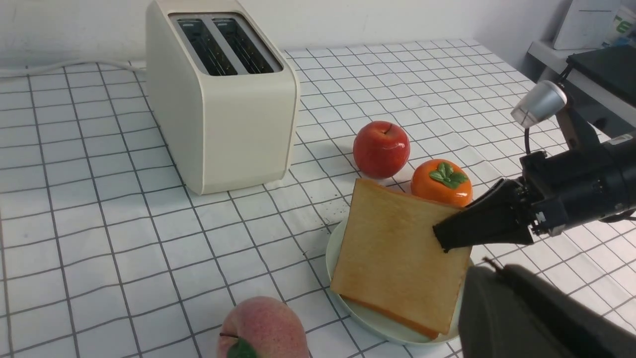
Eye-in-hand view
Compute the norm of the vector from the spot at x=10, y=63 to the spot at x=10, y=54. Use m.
0.015
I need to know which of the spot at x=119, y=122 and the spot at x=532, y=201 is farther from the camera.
spot at x=119, y=122
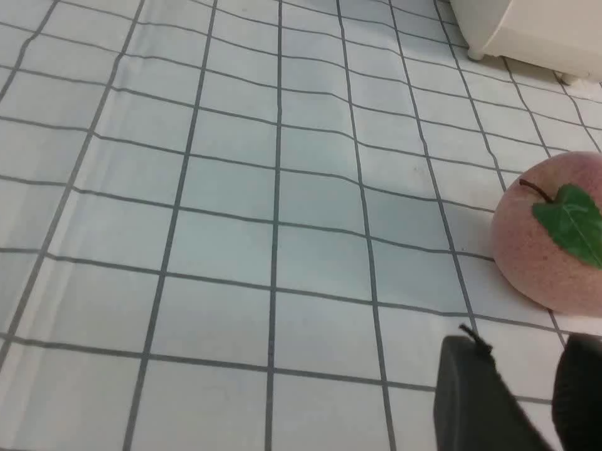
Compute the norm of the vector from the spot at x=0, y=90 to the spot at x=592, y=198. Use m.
0.282
